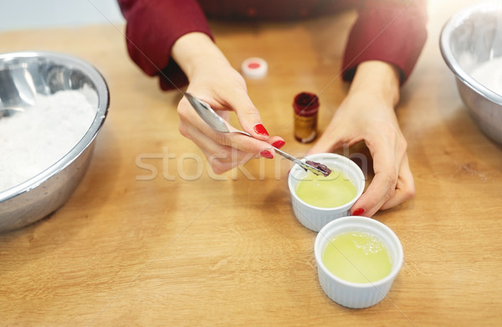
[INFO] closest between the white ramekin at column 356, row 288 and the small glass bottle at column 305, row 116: The white ramekin.
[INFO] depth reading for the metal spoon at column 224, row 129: 0.631 meters.
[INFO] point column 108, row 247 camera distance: 0.651 meters.
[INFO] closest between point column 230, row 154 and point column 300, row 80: Point column 230, row 154.
